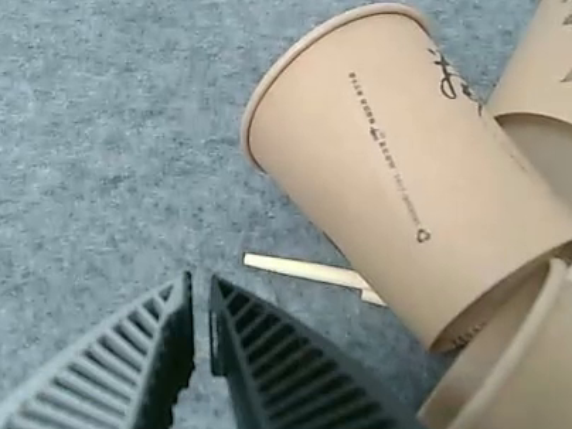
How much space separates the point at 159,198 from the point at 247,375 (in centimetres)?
14.3

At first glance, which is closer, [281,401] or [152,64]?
[281,401]

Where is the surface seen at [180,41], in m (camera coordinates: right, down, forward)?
(-0.048, -0.078, 0.283)

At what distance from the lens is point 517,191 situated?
166 millimetres

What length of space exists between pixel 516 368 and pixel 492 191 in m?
0.051

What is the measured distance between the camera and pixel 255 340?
0.112m

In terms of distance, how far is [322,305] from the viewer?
8.35 inches

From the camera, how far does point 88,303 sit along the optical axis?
0.684ft

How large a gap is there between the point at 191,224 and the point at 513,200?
11.1 centimetres

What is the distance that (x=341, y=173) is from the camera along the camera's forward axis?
0.578 feet

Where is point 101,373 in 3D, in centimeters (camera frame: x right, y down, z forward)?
(-2.8, 2.4, 9.8)

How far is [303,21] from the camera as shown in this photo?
29.3cm

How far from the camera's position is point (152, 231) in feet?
0.738

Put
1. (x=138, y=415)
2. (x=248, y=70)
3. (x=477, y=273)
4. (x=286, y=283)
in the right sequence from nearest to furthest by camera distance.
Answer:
(x=138, y=415) < (x=477, y=273) < (x=286, y=283) < (x=248, y=70)

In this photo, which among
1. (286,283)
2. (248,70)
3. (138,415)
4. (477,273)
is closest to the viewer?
(138,415)

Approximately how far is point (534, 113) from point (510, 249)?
2.28 inches

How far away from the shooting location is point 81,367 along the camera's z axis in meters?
0.099

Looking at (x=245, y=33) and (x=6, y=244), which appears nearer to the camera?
(x=6, y=244)

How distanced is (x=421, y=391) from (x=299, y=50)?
10.8cm

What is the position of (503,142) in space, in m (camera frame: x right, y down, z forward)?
(0.059, -0.020, 0.177)

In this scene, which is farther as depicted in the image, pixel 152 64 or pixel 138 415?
pixel 152 64

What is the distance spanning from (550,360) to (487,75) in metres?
0.175

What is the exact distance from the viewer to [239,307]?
4.86 inches
